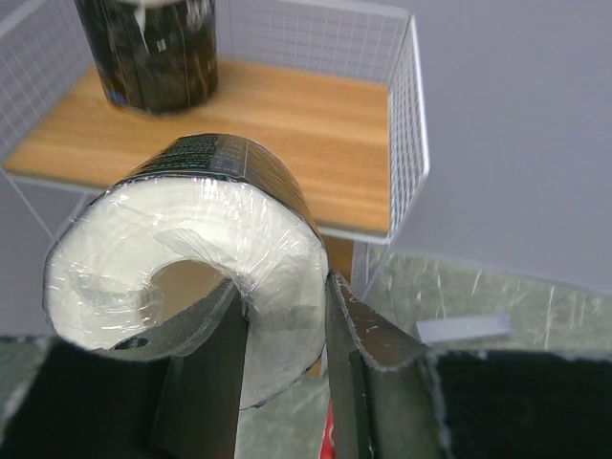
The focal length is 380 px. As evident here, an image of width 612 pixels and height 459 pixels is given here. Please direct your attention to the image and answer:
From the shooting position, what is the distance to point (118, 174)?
279mm

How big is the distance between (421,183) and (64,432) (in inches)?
8.66

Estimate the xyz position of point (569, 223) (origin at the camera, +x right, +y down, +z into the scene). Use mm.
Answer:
(436, -14, 610)

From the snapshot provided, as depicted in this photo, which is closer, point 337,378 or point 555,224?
point 337,378

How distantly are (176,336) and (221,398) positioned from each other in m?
0.02

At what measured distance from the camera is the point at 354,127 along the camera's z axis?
13.40 inches

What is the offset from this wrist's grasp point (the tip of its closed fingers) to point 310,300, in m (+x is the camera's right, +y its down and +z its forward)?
(0.008, 0.007, -0.017)

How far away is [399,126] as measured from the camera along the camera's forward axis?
317mm

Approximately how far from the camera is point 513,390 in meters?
0.03

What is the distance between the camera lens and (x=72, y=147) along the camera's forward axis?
0.29 metres

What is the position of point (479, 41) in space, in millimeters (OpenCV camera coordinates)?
(195, -212, 413)

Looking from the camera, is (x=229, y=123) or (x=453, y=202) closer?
(x=229, y=123)

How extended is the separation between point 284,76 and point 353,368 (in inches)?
14.22

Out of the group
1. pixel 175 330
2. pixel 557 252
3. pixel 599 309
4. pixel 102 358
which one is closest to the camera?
pixel 102 358

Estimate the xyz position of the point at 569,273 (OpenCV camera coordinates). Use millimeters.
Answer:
(514, 82, 719)

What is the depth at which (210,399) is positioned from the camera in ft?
0.27

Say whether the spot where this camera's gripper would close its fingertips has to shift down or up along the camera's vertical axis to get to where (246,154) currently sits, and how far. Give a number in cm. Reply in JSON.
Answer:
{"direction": "up", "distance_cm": 4.9}

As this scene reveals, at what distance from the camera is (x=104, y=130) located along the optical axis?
304 mm

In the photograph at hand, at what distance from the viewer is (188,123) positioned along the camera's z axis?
31.9cm

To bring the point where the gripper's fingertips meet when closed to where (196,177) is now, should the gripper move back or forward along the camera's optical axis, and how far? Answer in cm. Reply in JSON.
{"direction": "back", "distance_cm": 3.5}

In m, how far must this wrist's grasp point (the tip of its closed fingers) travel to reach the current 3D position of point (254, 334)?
0.03

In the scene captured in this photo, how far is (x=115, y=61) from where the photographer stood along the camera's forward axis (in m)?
0.28

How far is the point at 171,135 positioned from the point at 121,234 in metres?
0.21

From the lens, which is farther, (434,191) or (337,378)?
(434,191)

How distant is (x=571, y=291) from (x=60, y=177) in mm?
878

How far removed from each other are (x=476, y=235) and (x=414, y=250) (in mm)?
124

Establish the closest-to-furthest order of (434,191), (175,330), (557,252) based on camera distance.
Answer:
(175,330) < (434,191) < (557,252)
